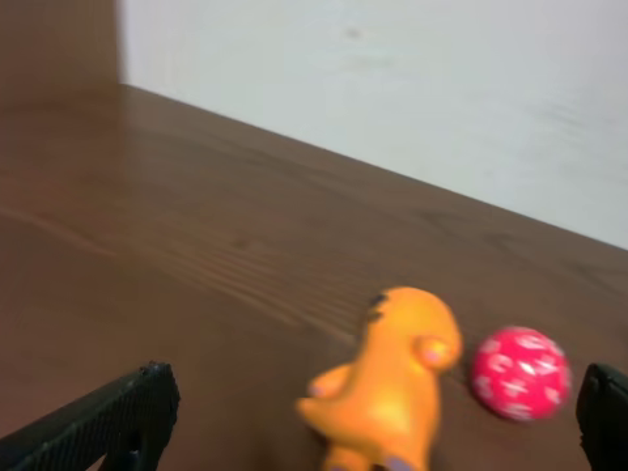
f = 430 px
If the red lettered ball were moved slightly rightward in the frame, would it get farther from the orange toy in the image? Yes
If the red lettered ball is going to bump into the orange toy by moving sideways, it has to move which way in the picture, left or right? Left
